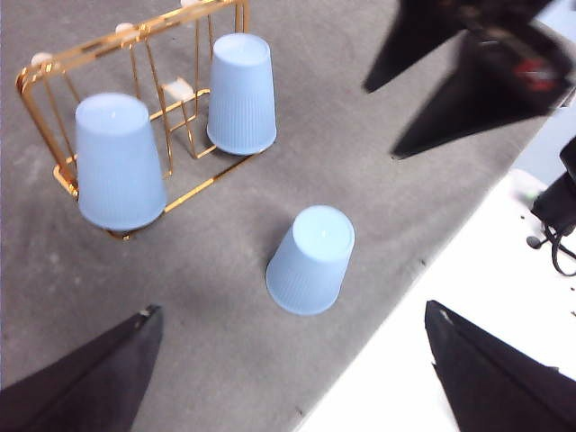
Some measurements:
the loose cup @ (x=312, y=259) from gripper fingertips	21 centimeters
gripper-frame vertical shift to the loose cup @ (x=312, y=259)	8 centimeters down
